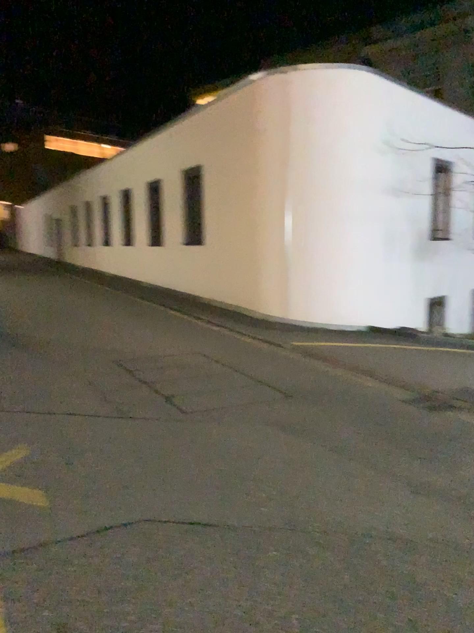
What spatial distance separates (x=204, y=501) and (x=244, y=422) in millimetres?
1366

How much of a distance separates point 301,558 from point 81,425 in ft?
7.50

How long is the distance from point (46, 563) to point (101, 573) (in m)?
0.28

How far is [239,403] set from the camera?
493 centimetres

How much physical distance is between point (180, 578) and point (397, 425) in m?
2.61

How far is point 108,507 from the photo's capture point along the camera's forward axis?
9.90 ft

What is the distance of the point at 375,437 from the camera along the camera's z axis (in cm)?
417

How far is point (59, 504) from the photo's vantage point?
3.03 metres

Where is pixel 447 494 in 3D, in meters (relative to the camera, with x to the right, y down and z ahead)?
(1.32, 1.15, 3.29)

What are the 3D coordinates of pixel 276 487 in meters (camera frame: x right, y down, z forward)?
(0.25, 1.12, 3.31)

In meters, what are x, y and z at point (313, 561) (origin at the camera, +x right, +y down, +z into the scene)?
(0.38, 1.23, 2.57)

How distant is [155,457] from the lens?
369 cm

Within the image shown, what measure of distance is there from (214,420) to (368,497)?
1.60 meters

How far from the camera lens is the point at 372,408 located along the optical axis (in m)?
4.88

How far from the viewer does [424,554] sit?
266cm

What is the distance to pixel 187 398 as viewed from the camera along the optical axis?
4996 millimetres

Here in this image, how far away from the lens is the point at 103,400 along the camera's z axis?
482 centimetres
